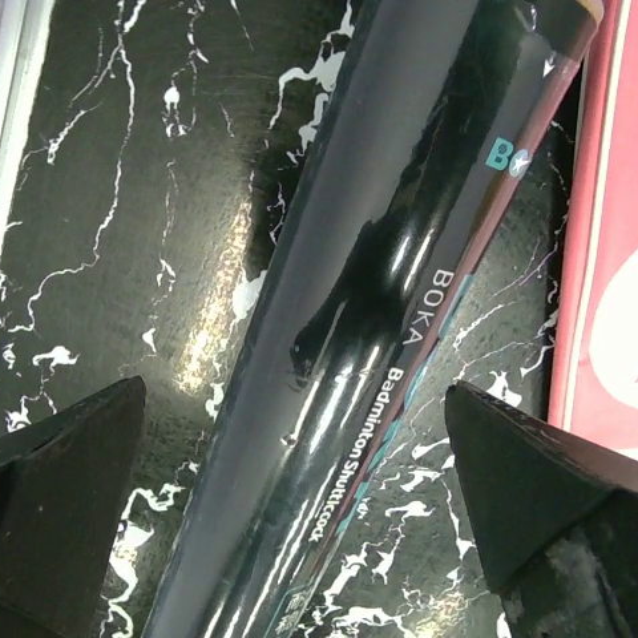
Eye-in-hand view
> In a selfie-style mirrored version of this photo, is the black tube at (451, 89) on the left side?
yes
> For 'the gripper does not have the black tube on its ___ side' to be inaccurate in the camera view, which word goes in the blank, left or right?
right
